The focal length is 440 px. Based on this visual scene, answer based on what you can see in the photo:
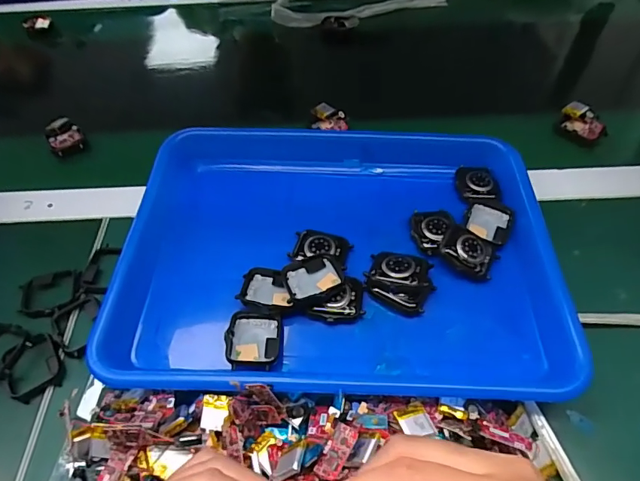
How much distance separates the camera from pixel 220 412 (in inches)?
10.80

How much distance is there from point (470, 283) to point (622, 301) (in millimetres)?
124

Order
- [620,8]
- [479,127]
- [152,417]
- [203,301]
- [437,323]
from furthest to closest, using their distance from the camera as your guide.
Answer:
[620,8] > [479,127] > [203,301] > [437,323] > [152,417]

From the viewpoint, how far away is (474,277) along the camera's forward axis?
1.118ft

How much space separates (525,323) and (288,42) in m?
0.961

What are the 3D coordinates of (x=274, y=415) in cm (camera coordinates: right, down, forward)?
(-2.9, 11.0, 27.9)

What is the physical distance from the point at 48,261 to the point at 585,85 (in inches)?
76.04

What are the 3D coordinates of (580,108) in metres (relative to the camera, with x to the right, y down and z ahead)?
(0.281, -0.142, 0.477)

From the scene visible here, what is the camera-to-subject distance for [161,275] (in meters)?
0.347

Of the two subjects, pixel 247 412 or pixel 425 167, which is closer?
pixel 247 412

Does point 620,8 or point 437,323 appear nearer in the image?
point 437,323

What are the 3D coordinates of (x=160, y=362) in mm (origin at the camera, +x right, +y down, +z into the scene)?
(-116, 88, 320)

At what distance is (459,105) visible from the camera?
100.1 cm

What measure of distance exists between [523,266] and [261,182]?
9.21 inches

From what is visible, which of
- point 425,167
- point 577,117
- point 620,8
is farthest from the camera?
point 620,8

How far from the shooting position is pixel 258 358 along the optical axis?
0.301 metres

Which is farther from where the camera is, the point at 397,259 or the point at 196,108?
the point at 196,108

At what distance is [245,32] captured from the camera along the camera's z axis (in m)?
1.035

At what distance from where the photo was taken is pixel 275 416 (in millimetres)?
279

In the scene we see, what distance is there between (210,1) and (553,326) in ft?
2.182

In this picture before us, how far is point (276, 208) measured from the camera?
1.359 feet

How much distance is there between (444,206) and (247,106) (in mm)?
851

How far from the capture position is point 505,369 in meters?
0.298
